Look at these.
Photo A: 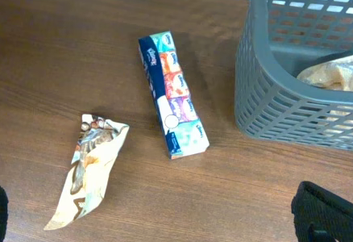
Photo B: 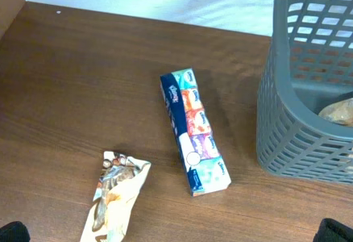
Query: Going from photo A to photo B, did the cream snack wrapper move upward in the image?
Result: No
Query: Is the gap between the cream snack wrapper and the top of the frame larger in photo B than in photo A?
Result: Yes
